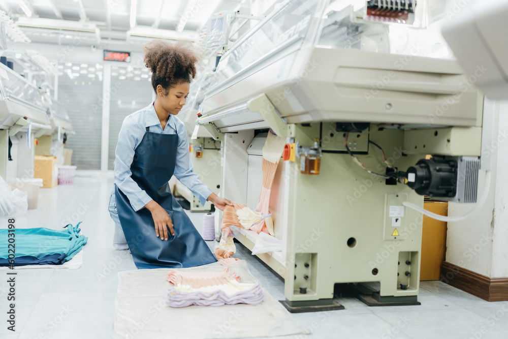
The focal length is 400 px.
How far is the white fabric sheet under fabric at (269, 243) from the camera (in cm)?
217.0
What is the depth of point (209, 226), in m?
3.273
